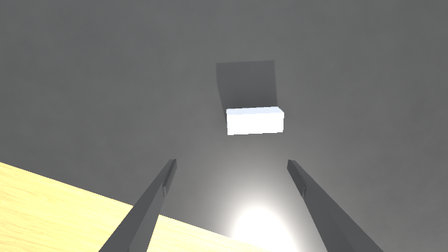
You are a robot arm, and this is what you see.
* **the block @ column 255, row 120 camera distance:** 29.1 centimetres
* **the spot at pixel column 116, row 164 camera depth:** 35.1 centimetres
* **closest between the spot at pixel column 294, row 6 and the spot at pixel column 369, row 159:** the spot at pixel column 294, row 6
* **nearest pick (the spot at pixel column 100, row 216, the spot at pixel column 380, row 121):** the spot at pixel column 380, row 121
* **measured depth of the spot at pixel column 294, row 59:** 29.6 centimetres
* **depth to the spot at pixel column 253, row 233:** 41.1 centimetres
